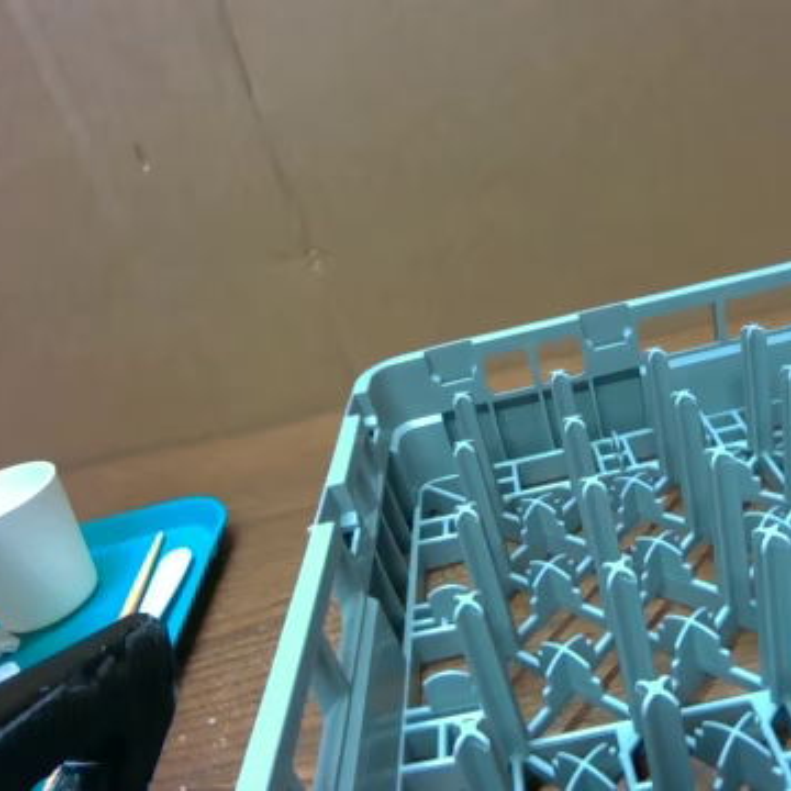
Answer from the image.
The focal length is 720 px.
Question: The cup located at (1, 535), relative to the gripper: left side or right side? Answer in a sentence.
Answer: To bring the tool in line with the cup located at (1, 535), nudge it left.

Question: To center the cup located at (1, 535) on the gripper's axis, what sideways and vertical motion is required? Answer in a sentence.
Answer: To line the gripper up with the cup located at (1, 535) in its own frame, it should move 28.2cm to the left and 16.3cm down.

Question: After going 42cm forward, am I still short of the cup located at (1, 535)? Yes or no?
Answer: no

